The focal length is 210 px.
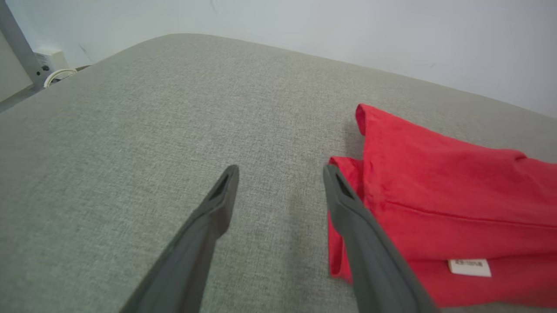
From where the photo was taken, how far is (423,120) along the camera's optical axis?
0.775ft

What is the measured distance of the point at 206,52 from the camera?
0.300 metres

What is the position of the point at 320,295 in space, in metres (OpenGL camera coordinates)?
(0.024, -0.072, -0.116)

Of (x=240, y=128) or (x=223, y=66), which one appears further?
(x=223, y=66)

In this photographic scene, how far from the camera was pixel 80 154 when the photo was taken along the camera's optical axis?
15.3cm

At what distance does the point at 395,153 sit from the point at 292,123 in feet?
0.302

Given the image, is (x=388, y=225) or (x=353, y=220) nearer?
(x=353, y=220)

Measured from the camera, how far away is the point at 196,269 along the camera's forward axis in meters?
0.065

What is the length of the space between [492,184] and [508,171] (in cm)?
1.8

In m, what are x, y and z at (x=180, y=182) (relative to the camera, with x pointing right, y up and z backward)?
(-0.069, -0.010, -0.148)

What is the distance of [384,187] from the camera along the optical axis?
5.57 inches

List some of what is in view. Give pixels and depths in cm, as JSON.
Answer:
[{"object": "white label", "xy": [469, 267], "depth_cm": 12.4}]

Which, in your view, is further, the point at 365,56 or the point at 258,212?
the point at 365,56

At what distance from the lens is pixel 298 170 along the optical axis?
166 mm

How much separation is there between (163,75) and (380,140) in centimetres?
24.1

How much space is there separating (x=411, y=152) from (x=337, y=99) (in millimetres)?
112

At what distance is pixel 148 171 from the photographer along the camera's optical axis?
15.1cm

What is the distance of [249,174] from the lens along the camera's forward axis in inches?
6.23
